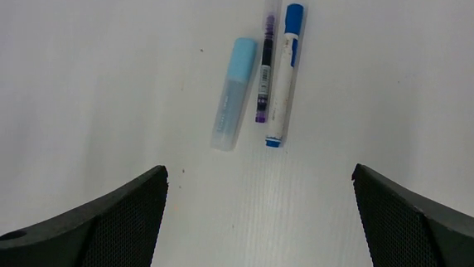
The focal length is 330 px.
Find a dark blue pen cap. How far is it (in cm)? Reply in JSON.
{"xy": [295, 11], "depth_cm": 31.8}
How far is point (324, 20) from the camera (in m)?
0.321
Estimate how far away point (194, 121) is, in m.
0.360
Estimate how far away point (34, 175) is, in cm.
44.3
